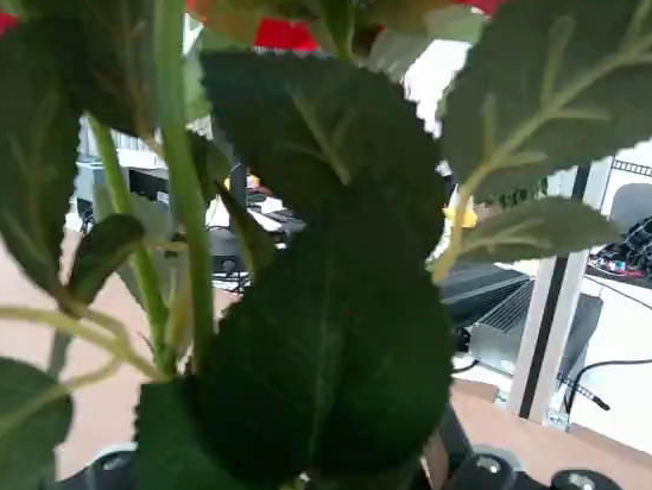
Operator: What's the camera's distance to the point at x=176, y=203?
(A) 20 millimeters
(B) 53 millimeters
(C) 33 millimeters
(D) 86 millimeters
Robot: D
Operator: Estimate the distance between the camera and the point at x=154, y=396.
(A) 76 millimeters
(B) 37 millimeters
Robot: A
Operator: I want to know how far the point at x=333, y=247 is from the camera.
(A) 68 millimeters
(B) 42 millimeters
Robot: A
